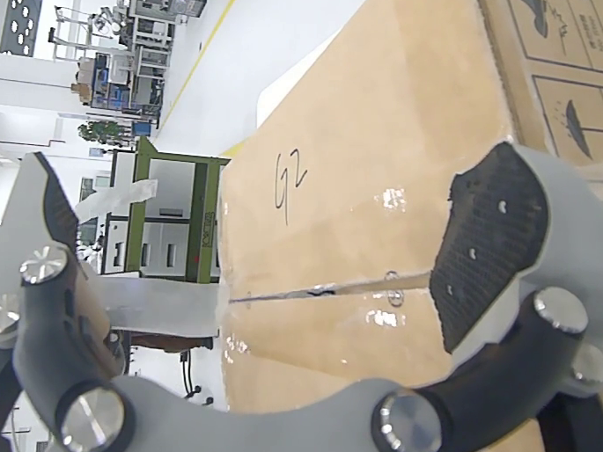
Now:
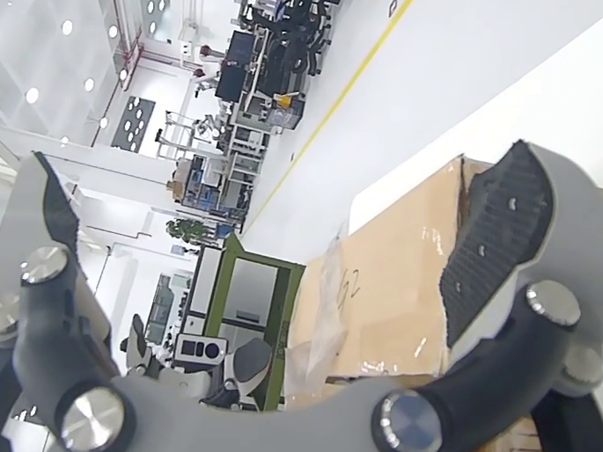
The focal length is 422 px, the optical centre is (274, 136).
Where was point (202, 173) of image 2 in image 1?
[108, 72]
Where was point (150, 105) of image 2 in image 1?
[37, 0]
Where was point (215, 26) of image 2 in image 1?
out of view
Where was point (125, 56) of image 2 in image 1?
out of view
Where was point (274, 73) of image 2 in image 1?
out of view
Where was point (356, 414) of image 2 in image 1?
on the gripper
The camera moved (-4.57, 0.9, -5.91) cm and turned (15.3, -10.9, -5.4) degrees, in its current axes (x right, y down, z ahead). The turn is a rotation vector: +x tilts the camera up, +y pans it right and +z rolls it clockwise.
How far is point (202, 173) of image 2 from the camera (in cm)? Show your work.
Match in image 1: (108, 72)
Lens distortion: small
Without the rotation = (108, 72) rotated by (-15.3, 10.9, 5.4) degrees = (198, 175)
Parallax in x = 198 - 202 = -4 px, too small to triangulate
Depth by eye ~ 560.7 cm
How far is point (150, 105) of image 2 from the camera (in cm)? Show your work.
Match in image 1: (37, 0)
Lens distortion: small
Without the rotation = (37, 0) rotated by (-15.3, 10.9, 5.4) degrees = (149, 108)
Parallax in y = 108 - 105 = 3 px, too small to triangulate
Depth by eye ~ 624.1 cm
